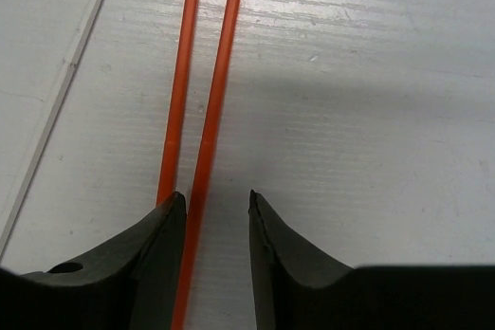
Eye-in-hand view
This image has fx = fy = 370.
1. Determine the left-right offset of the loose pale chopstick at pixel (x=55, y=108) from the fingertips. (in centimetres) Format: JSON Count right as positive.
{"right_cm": -6.7}
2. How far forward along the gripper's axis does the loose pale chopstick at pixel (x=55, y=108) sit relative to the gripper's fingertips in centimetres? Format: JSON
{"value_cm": 3.1}
